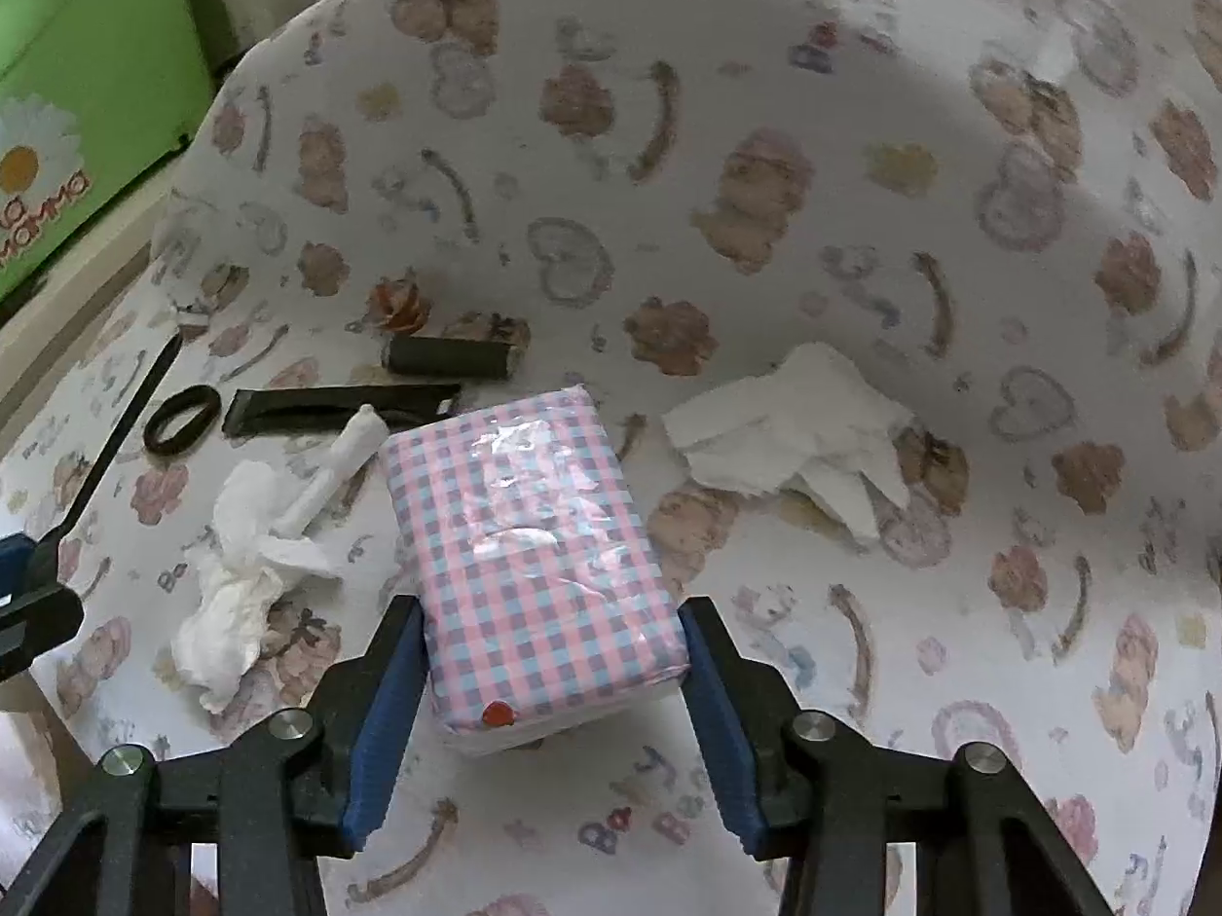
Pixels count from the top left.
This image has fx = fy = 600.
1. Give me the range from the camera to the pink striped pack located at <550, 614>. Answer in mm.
106 mm.
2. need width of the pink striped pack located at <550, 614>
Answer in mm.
About 45 mm, judging by the image.
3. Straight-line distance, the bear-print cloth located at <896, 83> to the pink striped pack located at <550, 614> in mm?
About 143 mm, straight-line.
